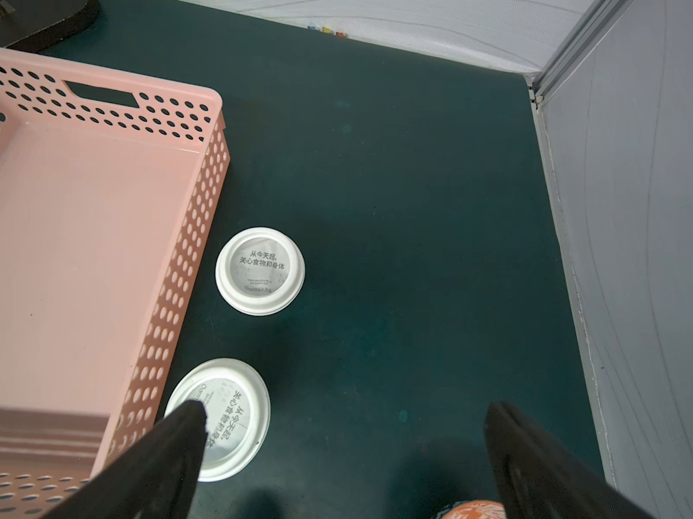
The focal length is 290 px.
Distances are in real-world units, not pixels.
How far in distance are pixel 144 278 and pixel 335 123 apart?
0.30m

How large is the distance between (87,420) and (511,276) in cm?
46.2

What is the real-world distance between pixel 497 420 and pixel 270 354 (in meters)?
0.24

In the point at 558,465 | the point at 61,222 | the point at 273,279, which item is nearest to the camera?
the point at 558,465

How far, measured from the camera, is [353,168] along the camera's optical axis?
0.39 metres

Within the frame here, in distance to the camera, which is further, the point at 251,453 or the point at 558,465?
the point at 251,453

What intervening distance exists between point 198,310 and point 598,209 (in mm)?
504

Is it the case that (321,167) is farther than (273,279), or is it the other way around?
(321,167)

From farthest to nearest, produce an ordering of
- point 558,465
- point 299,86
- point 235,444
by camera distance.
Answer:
point 299,86 → point 235,444 → point 558,465

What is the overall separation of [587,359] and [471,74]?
0.44 metres

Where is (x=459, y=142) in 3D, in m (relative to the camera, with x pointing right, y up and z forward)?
(0.169, 0.165, 0.438)

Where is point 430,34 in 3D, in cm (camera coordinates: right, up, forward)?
(13.6, 34.2, 47.0)

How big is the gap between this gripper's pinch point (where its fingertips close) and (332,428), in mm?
213

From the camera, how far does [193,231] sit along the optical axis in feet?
0.89

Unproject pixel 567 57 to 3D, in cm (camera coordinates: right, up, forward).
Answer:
(34.3, 29.4, 45.4)

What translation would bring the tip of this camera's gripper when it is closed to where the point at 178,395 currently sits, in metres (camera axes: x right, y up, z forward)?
(-0.118, -0.041, 0.109)

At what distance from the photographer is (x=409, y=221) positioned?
376mm

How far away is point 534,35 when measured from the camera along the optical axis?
45.3 centimetres

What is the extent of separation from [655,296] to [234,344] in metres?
0.44

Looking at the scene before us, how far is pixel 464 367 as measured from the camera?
323mm

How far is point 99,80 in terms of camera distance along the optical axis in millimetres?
278

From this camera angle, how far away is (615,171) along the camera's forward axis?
376 millimetres

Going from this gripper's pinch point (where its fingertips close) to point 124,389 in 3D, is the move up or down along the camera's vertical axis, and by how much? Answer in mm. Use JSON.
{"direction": "down", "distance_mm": 33}

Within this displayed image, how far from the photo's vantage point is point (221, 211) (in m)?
0.34

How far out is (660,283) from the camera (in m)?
0.31

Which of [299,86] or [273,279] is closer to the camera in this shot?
[273,279]

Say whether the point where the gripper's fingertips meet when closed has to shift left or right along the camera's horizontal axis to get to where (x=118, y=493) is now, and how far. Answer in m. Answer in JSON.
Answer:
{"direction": "left", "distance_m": 0.049}
